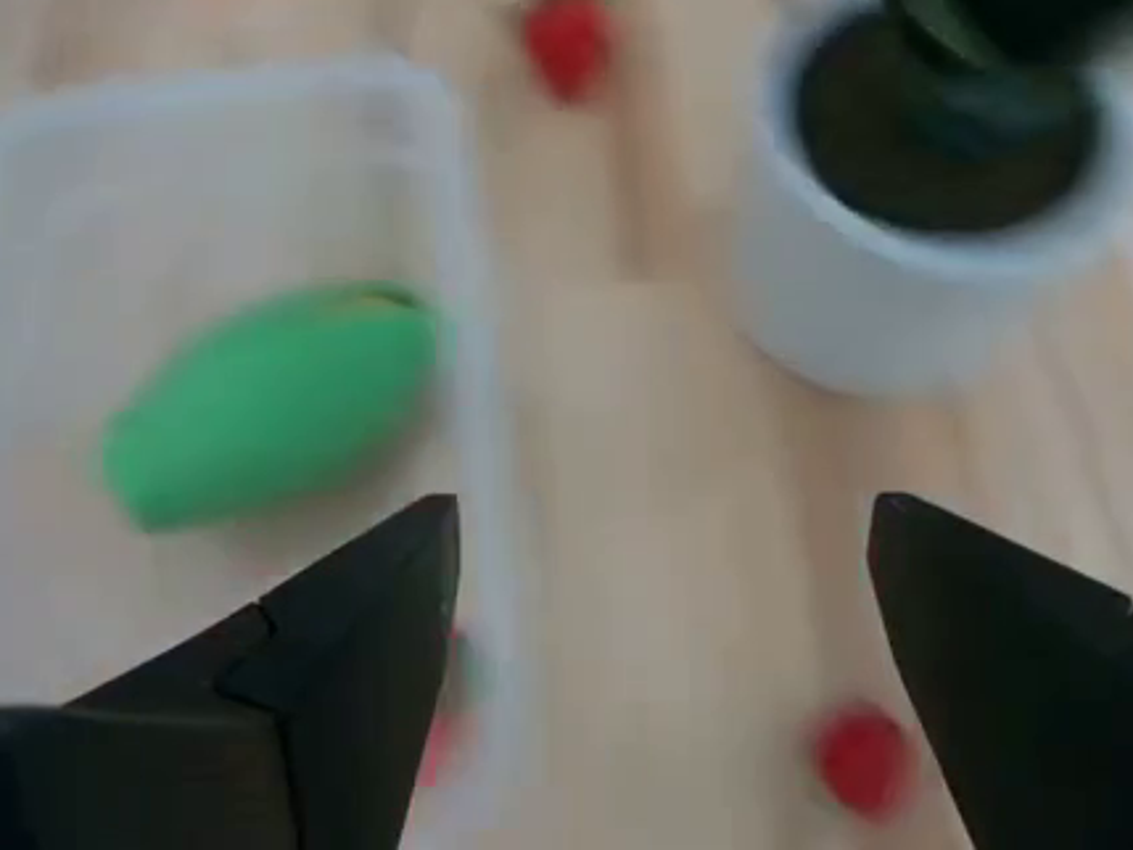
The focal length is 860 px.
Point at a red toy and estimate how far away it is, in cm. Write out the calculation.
Position in the image: (864, 758)
Edge pixels: (831, 793), (900, 724)
Size in the image = √((900 − 831)² + (793 − 724)²) = 98 px
Real size ≈ 2.3 cm
Depth = focal length × real size / size in the image = 860 × 2.3 / 98 = 20.2 cm
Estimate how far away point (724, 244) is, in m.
0.27
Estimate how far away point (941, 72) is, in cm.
17.9
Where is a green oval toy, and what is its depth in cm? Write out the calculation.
Position in the image: (283, 397)
Edge pixels: (103, 452), (434, 351)
Size in the image = √((434 − 103)² + (452 − 351)²) = 346 px
Real size ≈ 8.2 cm
Depth = focal length × real size / size in the image = 860 × 8.2 / 346 = 20.4 cm
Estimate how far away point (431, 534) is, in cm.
9.1
